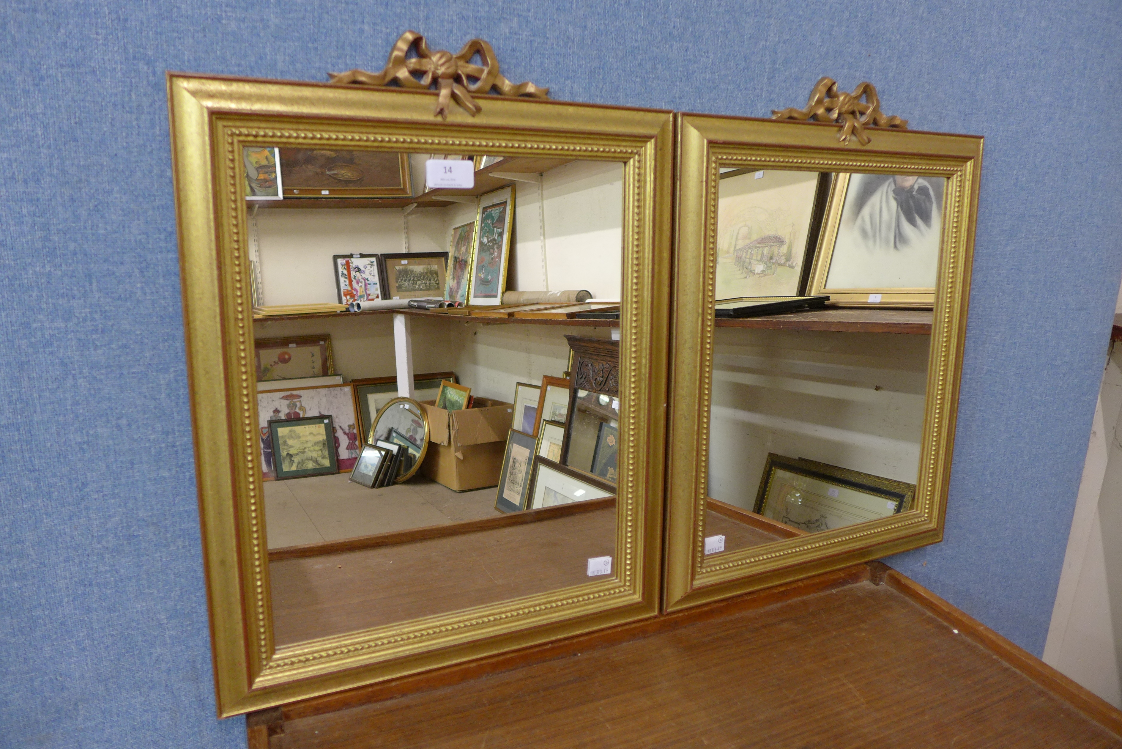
Query: Would the mirror glass at (469,369) go between two walls 780 millimeters apart?
1. Yes 2. No
Result: 1
Query: How broad is the large gilt mirror at (411,372)?
1. 276 millimeters 2. 458 millimeters
Result: 2
